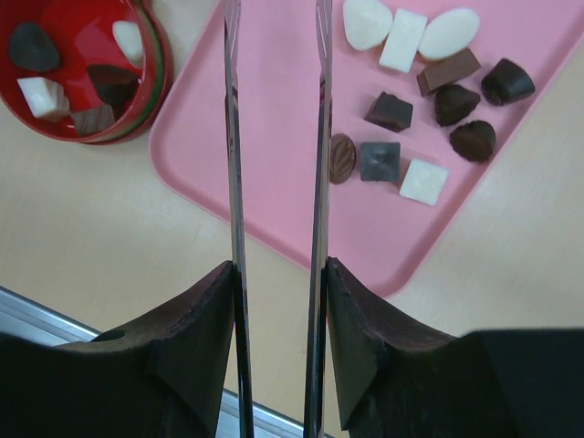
Looking at a transparency of this image from the side where it reads correctly, is the white block at pixel (404, 38) to the left or right?
=> right
If a level laser beam moves downward across the image from its top, which of the dark square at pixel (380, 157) or the white block at pixel (404, 38) does it cross first?
=> the white block
